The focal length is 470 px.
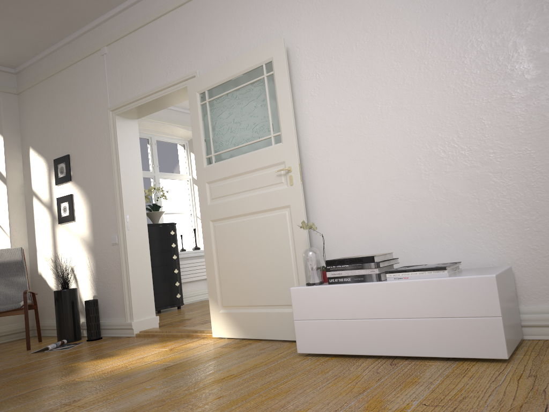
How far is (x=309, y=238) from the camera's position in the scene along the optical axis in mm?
3469

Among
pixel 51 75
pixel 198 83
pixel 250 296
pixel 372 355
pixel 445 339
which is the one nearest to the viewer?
pixel 445 339

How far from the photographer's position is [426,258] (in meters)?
2.99

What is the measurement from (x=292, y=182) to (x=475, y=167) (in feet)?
3.94

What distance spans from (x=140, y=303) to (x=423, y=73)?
3.37 meters

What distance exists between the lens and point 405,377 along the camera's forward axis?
222 cm

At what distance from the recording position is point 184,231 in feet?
27.1

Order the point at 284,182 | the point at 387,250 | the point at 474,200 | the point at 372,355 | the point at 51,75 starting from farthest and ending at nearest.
the point at 51,75, the point at 284,182, the point at 387,250, the point at 474,200, the point at 372,355

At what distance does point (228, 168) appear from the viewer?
377cm

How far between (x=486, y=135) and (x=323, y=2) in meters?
1.53

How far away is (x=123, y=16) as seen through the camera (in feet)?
15.3

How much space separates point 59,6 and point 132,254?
2463mm

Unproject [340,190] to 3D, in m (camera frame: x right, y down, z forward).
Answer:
(0.33, -0.11, 3.33)

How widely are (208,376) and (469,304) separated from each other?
147cm

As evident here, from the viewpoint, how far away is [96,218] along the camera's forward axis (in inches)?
193

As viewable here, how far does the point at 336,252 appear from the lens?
11.0 ft

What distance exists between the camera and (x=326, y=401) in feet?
6.64

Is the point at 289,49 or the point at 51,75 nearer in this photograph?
the point at 289,49

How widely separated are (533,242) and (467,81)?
1.02 meters

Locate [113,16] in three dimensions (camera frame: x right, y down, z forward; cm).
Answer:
(-180, -190, 474)

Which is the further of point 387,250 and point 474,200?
point 387,250

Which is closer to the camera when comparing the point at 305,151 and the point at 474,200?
the point at 474,200

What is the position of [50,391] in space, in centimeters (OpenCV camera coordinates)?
(-142, 108, 278)
